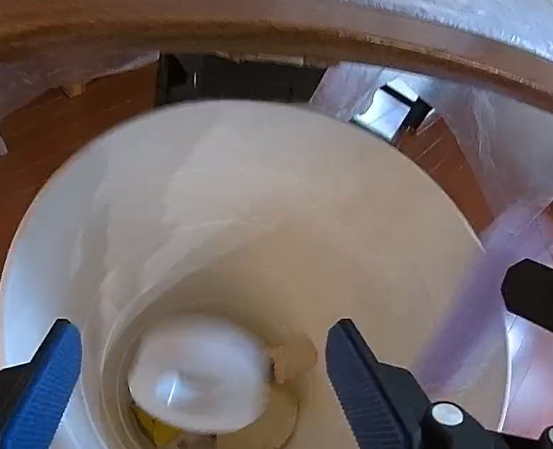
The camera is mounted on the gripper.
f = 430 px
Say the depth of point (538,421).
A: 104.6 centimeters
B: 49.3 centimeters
A
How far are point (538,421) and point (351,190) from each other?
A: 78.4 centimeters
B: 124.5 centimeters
B
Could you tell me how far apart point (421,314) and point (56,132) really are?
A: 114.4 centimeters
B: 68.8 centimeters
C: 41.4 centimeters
A
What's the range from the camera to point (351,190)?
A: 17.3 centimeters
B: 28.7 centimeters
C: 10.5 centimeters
B
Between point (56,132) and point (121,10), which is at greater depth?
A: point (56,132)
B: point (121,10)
A
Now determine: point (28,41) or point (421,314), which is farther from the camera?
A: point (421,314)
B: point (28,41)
A
